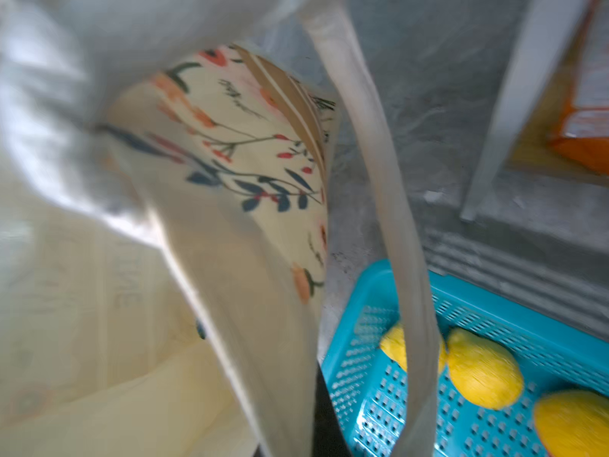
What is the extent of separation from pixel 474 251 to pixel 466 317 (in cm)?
8.8

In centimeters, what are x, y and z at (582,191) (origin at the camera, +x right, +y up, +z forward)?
(28.0, 3.5, 26.3)

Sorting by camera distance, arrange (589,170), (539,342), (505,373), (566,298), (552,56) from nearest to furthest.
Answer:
(552,56), (589,170), (539,342), (505,373), (566,298)

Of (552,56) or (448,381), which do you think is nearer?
(552,56)

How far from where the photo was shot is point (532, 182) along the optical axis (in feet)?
0.923

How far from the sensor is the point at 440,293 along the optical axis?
211mm

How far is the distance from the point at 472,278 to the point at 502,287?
1.11 inches

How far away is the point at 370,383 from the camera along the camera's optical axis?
0.310m

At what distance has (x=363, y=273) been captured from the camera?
23.4 centimetres

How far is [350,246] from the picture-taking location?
0.350 metres

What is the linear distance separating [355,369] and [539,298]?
197mm

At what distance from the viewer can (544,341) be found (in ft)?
0.590

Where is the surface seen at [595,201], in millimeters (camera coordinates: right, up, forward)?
(287, 25, 258)

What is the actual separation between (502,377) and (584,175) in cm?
16.9

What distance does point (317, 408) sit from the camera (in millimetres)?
69

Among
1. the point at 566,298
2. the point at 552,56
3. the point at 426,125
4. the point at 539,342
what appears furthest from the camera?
the point at 426,125

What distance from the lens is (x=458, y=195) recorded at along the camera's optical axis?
0.309 meters

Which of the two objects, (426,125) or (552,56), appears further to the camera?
(426,125)

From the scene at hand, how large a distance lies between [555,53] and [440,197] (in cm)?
25.0

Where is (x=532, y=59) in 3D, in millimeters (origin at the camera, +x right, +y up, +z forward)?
(76, 53, 86)

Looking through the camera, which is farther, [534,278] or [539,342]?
[534,278]

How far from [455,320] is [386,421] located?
0.452ft

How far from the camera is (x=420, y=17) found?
369 mm
